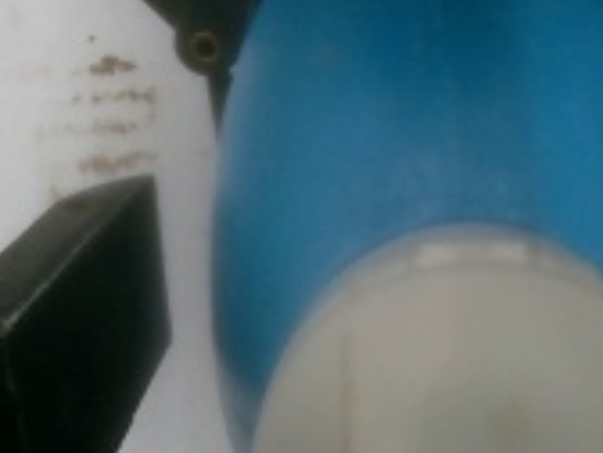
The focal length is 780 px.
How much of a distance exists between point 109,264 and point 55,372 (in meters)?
0.019

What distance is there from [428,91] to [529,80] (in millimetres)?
14

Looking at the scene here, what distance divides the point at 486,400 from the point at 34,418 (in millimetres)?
63

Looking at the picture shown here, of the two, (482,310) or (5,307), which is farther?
(5,307)

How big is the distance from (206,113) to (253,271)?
0.216 metres

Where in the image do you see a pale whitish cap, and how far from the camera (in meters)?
[482, 436], 0.042 meters

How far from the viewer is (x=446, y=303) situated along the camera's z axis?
0.045m

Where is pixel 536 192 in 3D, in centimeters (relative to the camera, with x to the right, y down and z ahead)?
(1.8, -0.3, 5.9)

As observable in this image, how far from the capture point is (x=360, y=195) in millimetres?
72

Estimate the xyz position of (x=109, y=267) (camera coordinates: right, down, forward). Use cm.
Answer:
(-2.6, 0.6, 11.0)

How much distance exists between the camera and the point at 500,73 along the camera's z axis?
0.067m

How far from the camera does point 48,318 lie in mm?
94

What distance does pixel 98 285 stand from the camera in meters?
0.107

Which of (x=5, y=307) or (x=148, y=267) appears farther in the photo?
(x=148, y=267)

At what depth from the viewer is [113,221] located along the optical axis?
11.1 centimetres

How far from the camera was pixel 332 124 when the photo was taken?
0.073m

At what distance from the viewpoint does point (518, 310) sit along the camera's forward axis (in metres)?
0.044
